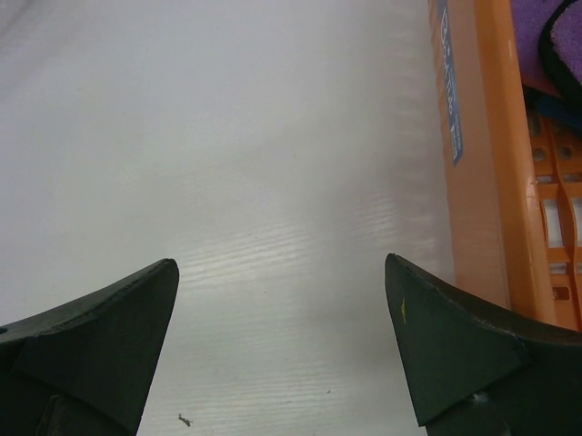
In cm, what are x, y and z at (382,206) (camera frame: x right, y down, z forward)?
(6.8, -1.1, 27.1)

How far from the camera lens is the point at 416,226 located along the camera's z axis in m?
0.27

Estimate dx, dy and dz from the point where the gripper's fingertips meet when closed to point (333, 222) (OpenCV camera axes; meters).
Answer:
(0.036, -0.018, 0.128)

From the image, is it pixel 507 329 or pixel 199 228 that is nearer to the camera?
pixel 507 329

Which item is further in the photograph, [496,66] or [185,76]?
[185,76]

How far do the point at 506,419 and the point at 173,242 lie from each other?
272mm

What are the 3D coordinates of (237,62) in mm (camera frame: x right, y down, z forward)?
(-48, -140, 315)

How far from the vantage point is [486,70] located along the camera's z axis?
124 mm

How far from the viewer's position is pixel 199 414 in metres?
0.27

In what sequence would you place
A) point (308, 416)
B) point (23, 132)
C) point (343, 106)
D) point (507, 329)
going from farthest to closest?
point (23, 132) → point (343, 106) → point (308, 416) → point (507, 329)

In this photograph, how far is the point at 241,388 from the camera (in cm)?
27.1

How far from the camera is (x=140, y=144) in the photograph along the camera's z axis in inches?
12.65

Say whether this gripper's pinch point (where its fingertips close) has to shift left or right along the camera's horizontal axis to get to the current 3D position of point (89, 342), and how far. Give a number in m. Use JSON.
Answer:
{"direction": "left", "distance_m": 0.043}

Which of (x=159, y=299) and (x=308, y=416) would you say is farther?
(x=308, y=416)

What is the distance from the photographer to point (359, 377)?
256 millimetres

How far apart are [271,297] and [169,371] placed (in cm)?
10.2

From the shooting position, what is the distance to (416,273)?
4.63 inches

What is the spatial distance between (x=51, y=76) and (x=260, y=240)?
27.7 centimetres

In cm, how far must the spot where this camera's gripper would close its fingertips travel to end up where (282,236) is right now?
13.3

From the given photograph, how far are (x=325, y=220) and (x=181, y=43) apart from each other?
21.5 cm

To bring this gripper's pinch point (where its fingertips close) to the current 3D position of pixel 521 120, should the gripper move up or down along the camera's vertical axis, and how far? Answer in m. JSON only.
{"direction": "up", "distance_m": 0.051}

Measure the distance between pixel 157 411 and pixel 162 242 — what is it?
0.439ft

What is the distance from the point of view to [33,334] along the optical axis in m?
0.07

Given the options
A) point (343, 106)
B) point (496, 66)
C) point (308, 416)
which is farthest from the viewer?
point (343, 106)

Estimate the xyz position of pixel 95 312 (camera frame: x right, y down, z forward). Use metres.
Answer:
(-0.049, 0.023, 0.089)

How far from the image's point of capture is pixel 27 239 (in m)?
0.33

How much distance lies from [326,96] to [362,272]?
14.4 centimetres
